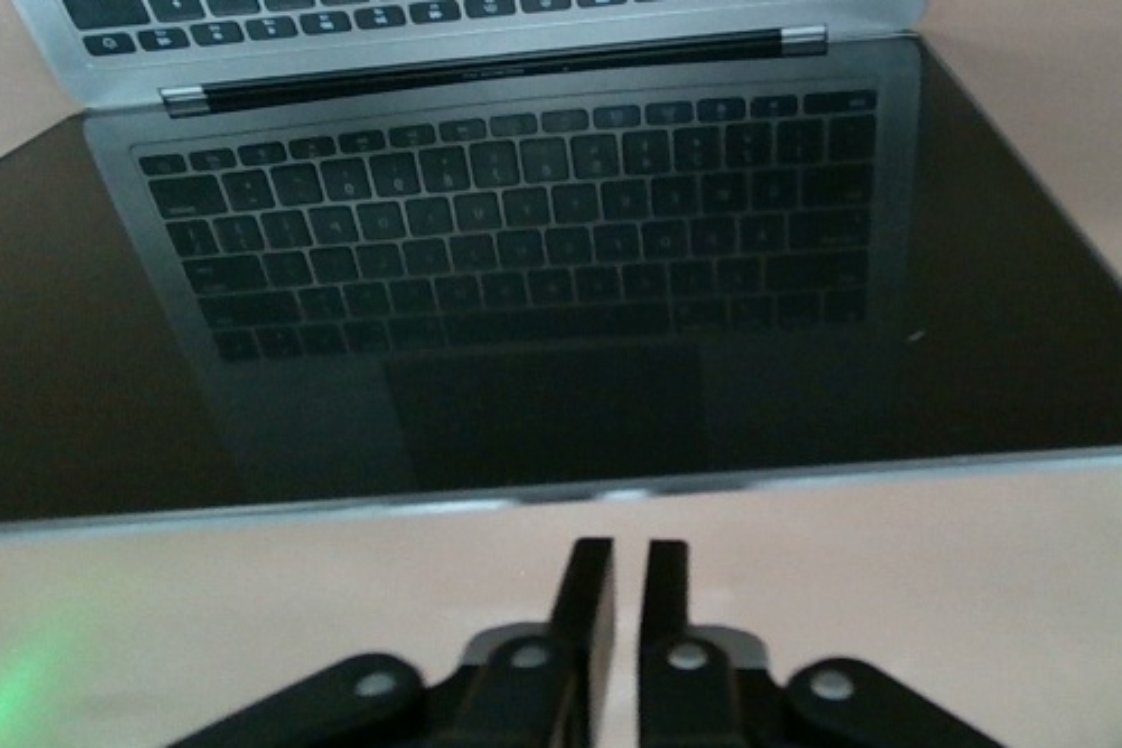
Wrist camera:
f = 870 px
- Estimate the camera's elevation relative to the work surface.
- 298 millimeters.
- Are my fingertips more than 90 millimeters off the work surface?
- Yes.
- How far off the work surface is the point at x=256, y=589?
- 0 millimeters.
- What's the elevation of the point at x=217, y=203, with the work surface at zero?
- 78 millimeters.
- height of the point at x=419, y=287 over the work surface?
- 127 millimeters.
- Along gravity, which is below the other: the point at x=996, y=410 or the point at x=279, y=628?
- The point at x=279, y=628.
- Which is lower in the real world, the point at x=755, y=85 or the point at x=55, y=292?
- The point at x=755, y=85.
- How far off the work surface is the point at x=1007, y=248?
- 137 millimeters.
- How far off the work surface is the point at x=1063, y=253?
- 143 millimeters.
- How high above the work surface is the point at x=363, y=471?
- 183 millimeters.
